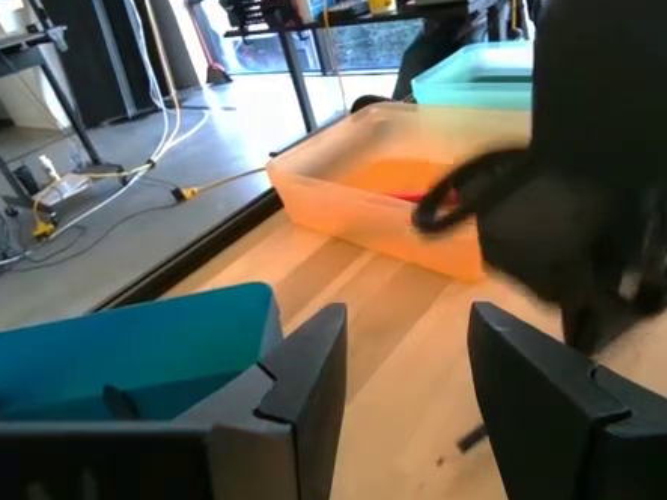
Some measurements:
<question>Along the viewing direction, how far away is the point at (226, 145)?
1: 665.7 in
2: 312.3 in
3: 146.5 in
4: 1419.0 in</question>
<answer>3</answer>
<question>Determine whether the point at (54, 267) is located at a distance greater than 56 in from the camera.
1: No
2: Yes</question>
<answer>2</answer>
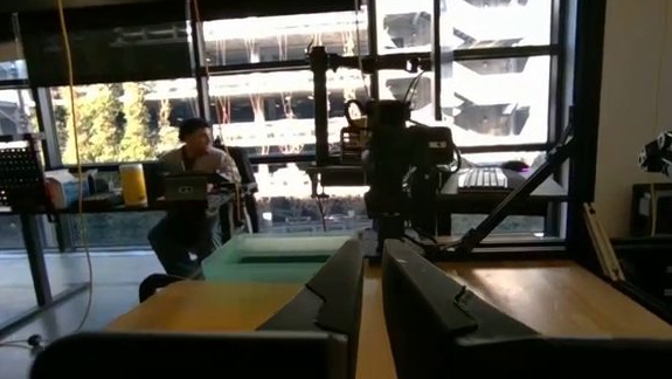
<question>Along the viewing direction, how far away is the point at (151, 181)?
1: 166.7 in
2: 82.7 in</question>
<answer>2</answer>
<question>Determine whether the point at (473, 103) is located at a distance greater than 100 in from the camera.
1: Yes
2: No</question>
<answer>1</answer>
